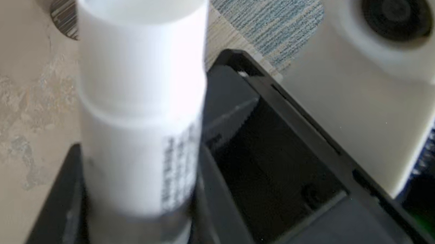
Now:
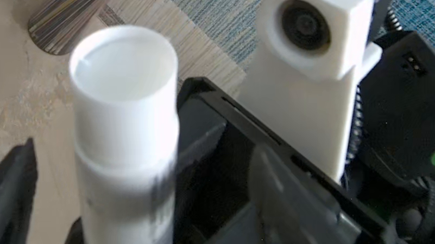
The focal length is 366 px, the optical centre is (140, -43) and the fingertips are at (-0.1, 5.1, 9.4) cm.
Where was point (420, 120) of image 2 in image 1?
out of view
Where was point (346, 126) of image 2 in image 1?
[423, 138]
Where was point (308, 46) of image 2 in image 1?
[394, 36]
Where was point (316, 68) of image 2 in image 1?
[403, 64]
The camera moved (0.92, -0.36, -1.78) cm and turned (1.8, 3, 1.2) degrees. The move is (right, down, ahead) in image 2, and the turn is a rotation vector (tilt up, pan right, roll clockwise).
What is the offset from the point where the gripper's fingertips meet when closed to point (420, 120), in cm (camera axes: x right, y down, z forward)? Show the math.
Same point in image 1: out of view, so can't triangulate
Depth by eye ≈ 17.8 cm
Right of the camera ≈ 13.7 cm
Down from the camera ≈ 7.5 cm
Offset = (right, down, depth) − fingertips = (13.7, 7.5, 17.8) − (-0.1, 5.1, 9.4) = (13.8, 2.4, 8.4) cm
If I closed now, would that point be between the fingertips? no
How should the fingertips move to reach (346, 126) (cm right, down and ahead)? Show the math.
Same point in image 1: (423, 138)
Lens distortion: small
Without the rotation = (423, 138) rotated by (-1.8, -3, -1.2) degrees = (401, 140)
Parallax in x = 401 − 346 = 55 px
Pixels from centre = 401 − 140 = 261 px
Depth = (focal length × move right − pixels from centre × move ahead) ÷ parallax = (366 × 0.92 − 261 × (-1.78)) ÷ 55 = (336.72 − (-464.58)) ÷ 55 = 801.3 ÷ 55 = 14.6 cm
Right of the camera ≈ 8.3 cm
Down from the camera ≈ 6.3 cm
Offset = (right, down, depth) − fingertips = (8.3, 6.3, 14.6) − (-0.1, 5.1, 9.4) = (8.4, 1.2, 5.2) cm
If I closed now, would that point be between the fingertips? no
